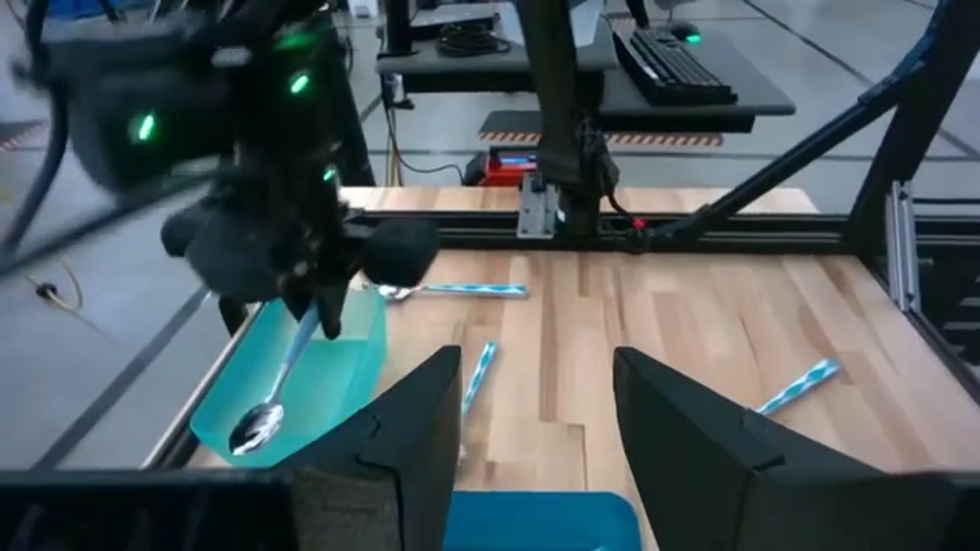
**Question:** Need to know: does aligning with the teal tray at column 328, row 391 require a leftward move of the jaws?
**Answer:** yes

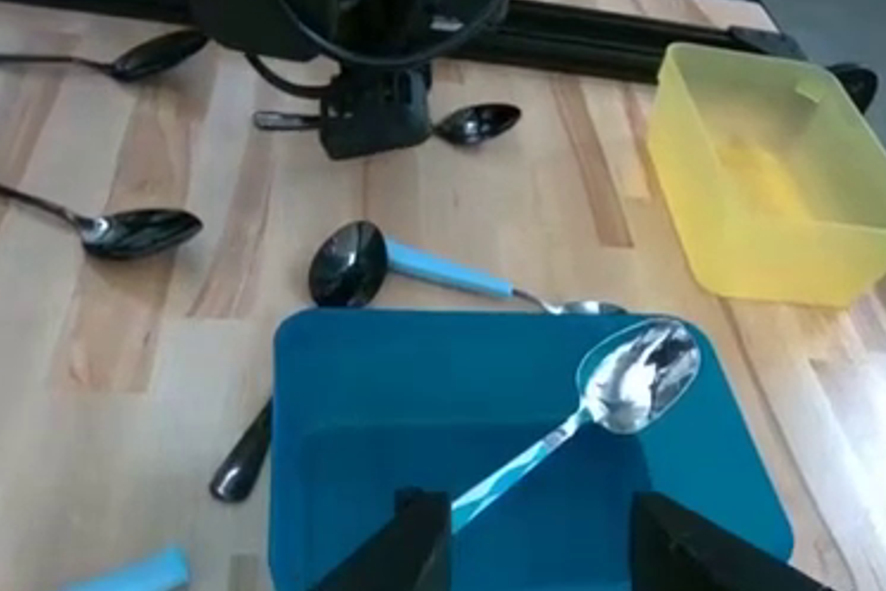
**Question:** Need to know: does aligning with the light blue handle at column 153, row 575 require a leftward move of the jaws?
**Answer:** yes

